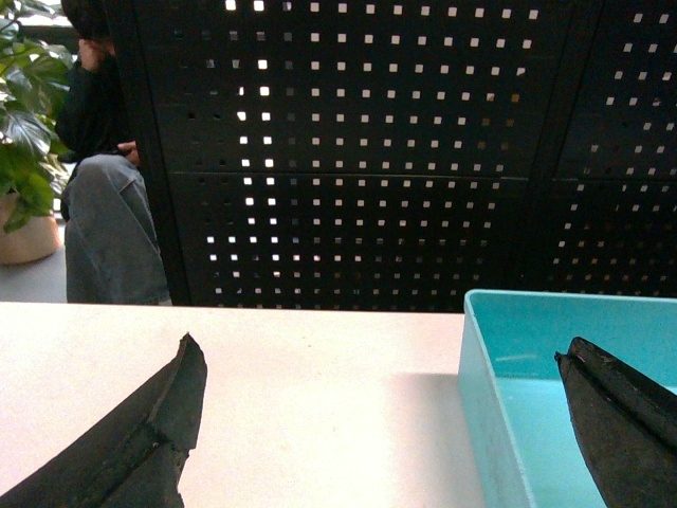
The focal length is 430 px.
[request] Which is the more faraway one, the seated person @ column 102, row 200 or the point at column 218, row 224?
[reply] The seated person @ column 102, row 200, by depth.
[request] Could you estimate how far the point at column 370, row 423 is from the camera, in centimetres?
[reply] 38.9 cm from the camera.
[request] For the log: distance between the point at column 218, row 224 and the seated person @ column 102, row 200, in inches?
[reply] I get 19.8 in.
